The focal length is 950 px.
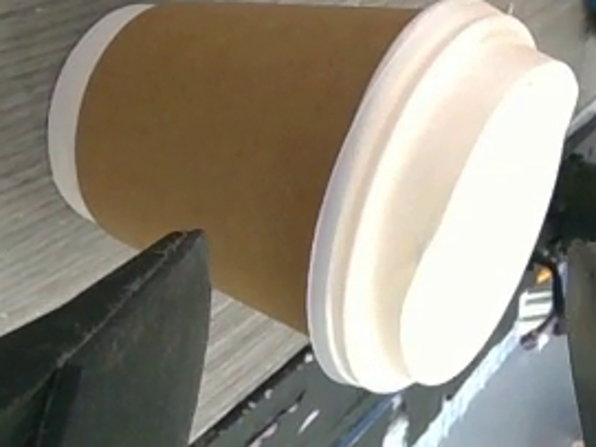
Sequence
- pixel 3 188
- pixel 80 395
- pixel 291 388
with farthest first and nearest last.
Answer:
pixel 291 388 > pixel 3 188 > pixel 80 395

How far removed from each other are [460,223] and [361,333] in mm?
30

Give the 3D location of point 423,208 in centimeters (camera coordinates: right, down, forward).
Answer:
(2.4, -0.3, 17.8)

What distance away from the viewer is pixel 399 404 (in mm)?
466

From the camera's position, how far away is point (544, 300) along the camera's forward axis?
62.1 centimetres

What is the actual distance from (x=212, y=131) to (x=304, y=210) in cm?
3.1

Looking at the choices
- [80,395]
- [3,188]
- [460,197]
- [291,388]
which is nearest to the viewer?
[80,395]

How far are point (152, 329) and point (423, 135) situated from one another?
0.268ft

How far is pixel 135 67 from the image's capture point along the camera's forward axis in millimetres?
224

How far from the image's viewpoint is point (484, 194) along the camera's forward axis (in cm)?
19.0

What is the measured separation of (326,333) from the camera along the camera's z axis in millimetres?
193

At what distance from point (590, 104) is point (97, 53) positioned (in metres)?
0.479

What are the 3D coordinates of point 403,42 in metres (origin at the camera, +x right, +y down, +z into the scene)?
(0.021, -0.036, 0.185)

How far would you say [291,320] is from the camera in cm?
20.7

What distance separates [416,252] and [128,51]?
9.1 centimetres

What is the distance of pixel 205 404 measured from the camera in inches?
13.03

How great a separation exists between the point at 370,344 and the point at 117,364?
9.9 cm

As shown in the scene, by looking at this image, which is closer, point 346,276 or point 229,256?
point 346,276

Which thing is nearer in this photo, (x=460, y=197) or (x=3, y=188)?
(x=460, y=197)

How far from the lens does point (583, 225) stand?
1.854 feet

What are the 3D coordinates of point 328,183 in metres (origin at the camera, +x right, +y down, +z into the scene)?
(0.006, -0.008, 0.181)

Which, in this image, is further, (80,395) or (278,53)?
(278,53)

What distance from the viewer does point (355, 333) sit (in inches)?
7.55
